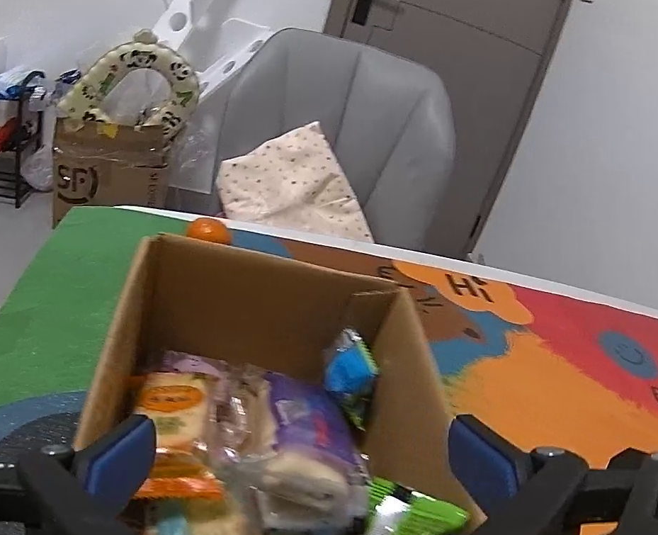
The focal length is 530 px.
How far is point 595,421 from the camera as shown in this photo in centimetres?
42.4

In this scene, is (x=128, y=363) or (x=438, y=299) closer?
(x=128, y=363)

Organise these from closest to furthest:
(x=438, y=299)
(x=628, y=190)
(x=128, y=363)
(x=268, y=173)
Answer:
(x=128, y=363) < (x=438, y=299) < (x=268, y=173) < (x=628, y=190)

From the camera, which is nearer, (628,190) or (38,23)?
(628,190)

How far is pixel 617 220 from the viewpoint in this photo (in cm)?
138.1

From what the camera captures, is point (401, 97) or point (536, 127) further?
point (536, 127)

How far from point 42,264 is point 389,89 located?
32.98 inches

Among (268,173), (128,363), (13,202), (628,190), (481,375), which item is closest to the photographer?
(128,363)

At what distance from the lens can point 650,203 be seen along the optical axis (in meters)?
1.251

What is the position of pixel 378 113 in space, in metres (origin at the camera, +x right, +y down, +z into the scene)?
(0.104, -0.321, 1.063)

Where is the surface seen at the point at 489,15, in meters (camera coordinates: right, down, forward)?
(0.610, -0.957, 1.774)

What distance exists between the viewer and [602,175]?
1.480 meters

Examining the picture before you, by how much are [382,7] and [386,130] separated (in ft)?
3.079

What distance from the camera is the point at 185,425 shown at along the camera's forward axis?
8.36 inches

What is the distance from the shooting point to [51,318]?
34.5 centimetres

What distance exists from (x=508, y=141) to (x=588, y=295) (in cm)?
153.5

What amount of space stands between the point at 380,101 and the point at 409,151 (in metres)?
0.122

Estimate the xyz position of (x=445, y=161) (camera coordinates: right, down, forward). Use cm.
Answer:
(23.2, -21.0, 101.8)

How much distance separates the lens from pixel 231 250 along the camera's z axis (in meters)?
0.294

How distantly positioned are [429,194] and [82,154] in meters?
1.148

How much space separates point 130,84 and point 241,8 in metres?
0.499

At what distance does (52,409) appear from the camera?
281 mm

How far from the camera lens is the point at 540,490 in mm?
81
